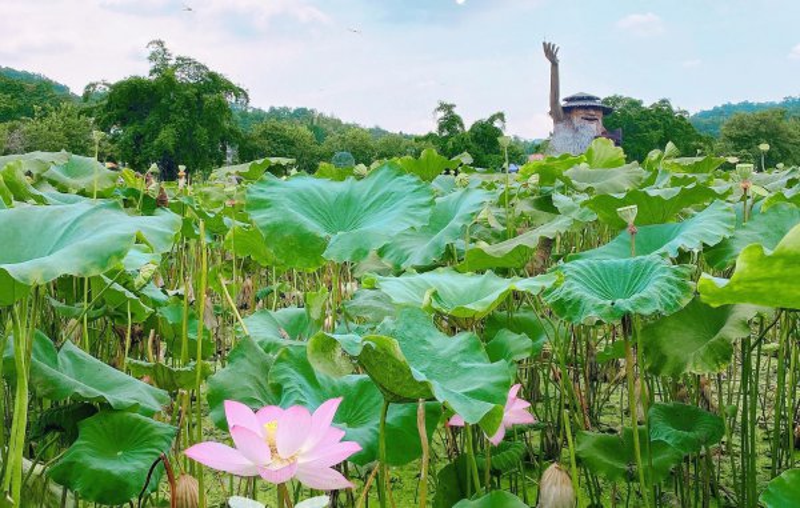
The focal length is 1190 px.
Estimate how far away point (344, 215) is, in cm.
272.7
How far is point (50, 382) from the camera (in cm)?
264.5
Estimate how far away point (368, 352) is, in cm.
256.3
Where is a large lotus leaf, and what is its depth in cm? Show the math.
Position in the image: (423, 367)
Opposite edges: (316, 335), (506, 391)
Span in pixels = sqrt((506 - 316)**2 + (391 - 335)**2) = 198 px
True span ~ 43.0 cm
Depth = focal length * true span / span in pixels = 1190 * 43.0 / 198 = 258.4 cm
